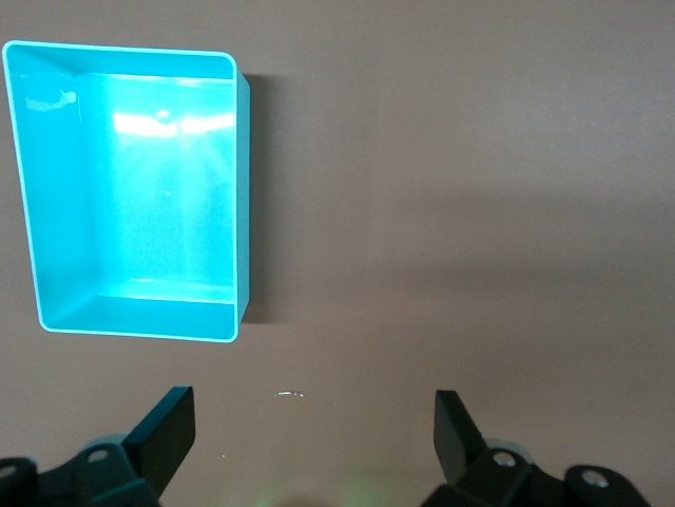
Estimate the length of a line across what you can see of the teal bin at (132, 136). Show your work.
True size ≈ 32.2 cm
Edges: (125, 334), (126, 48)
Size in the image = √((126 - 125)² + (334 - 48)²) = 286 px
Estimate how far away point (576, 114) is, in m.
0.51
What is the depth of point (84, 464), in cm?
10.2
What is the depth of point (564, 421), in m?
0.62
